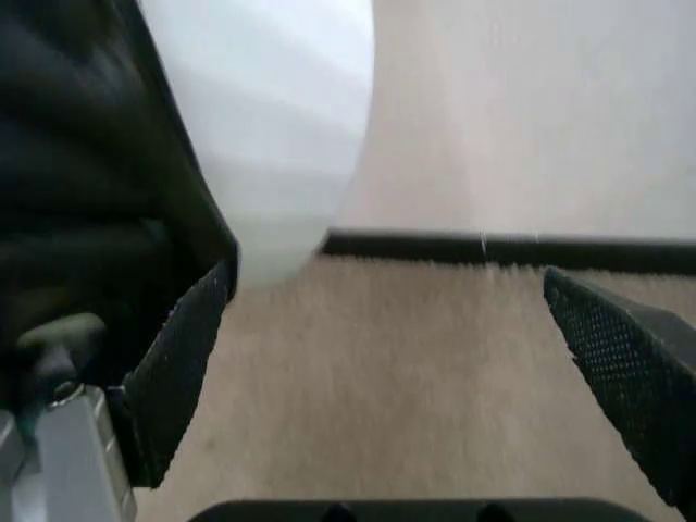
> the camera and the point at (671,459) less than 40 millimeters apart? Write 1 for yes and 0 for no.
0
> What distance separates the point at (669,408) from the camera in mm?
73 millimeters
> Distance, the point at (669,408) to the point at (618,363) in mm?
15 millimeters
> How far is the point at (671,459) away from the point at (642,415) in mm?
9 millimeters
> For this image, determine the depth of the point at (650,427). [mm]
79 millimeters
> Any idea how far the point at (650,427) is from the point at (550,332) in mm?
507 millimeters
